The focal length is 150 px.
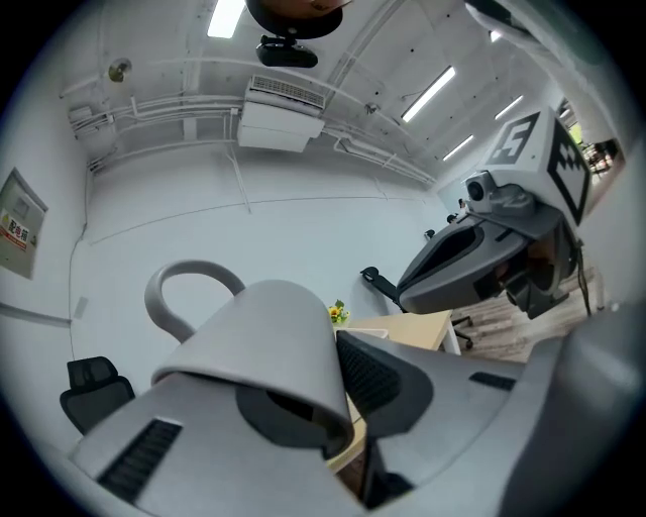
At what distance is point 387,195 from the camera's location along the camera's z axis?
273.0 cm

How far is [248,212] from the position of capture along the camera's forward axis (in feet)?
4.206

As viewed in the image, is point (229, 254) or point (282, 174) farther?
point (282, 174)

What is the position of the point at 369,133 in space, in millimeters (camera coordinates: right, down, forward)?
(791, -2177, 2200)

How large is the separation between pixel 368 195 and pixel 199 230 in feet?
7.748

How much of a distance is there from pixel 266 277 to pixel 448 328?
1.183 meters

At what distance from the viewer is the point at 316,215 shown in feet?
5.449

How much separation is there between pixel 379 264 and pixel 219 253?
172.1 cm

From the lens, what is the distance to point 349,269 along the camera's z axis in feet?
5.292

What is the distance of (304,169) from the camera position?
1.872m

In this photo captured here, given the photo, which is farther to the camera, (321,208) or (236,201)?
(321,208)

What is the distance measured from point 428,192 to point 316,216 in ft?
16.588

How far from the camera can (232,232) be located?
3.761 ft

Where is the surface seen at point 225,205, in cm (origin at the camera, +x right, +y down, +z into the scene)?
(-89.2, -46.4, 118.9)

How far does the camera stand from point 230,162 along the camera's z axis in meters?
1.359

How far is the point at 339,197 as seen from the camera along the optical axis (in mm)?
1989

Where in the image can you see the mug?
(265,353)

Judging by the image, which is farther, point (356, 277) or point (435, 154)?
point (435, 154)
